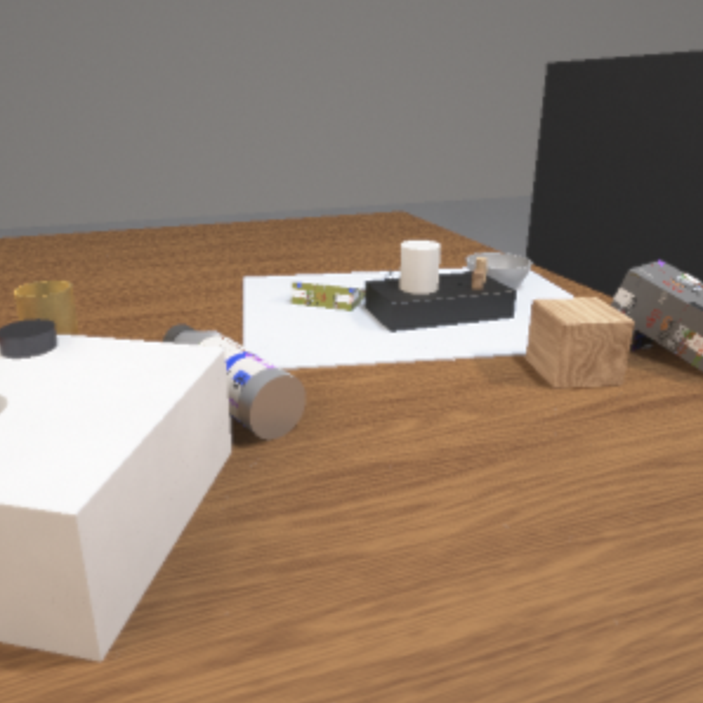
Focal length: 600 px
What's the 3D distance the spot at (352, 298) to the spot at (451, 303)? 10.3 centimetres
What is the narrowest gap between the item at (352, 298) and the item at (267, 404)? 15.7 centimetres
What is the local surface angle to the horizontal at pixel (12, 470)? 0°
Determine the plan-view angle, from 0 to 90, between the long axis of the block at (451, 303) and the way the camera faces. 71°
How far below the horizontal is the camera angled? 24°
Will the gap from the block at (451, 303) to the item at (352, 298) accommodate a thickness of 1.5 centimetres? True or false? false
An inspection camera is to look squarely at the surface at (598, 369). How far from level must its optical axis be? 0°
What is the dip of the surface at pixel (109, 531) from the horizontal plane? 90°
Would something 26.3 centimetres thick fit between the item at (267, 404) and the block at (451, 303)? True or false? false
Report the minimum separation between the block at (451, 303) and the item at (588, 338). 8.4 centimetres
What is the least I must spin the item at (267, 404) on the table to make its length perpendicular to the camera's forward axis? 48°
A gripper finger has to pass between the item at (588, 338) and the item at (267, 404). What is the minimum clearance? 19.5 centimetres
